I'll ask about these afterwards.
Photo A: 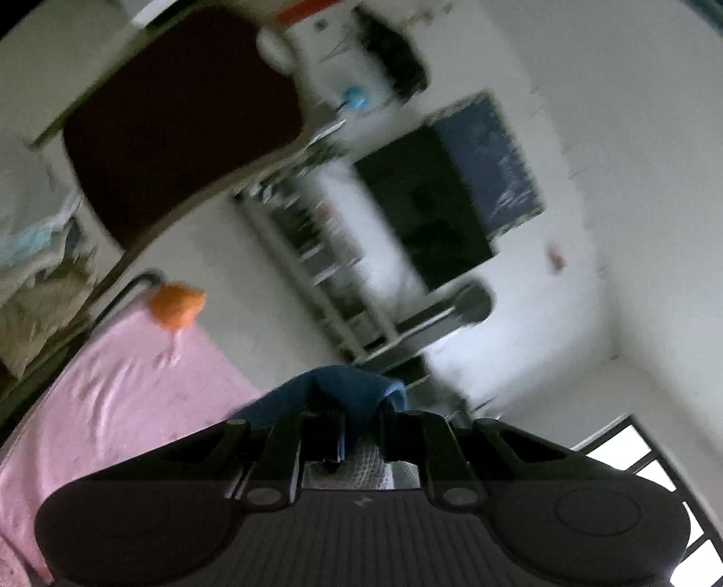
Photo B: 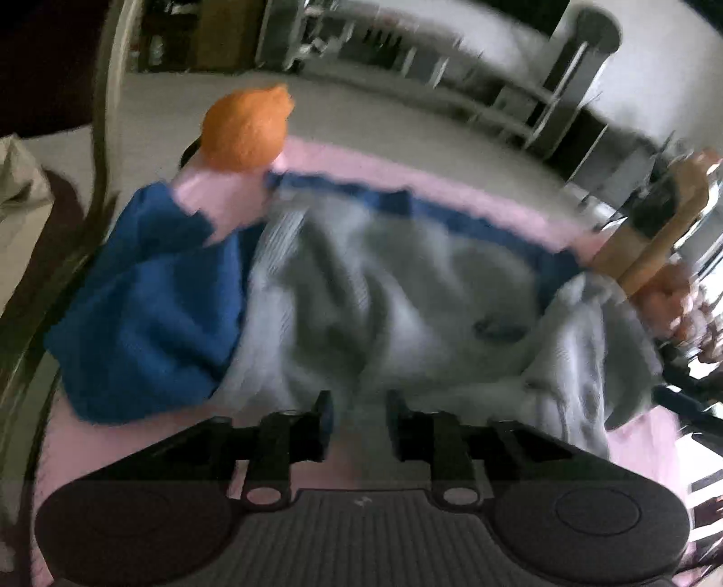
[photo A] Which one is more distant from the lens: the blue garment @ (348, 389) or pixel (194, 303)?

pixel (194, 303)

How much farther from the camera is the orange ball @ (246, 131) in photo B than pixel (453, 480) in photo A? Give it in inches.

8.5

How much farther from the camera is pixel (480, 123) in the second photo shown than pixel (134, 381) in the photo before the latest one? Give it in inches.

57.6

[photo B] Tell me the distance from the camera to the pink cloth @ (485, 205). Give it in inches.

17.4

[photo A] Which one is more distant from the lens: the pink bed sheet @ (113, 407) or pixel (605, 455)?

pixel (605, 455)

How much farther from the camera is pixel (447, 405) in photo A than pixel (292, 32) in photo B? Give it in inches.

56.3

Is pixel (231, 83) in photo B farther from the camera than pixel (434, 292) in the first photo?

no

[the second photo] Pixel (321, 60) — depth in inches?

62.6

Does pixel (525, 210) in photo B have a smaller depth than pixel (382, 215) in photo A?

yes

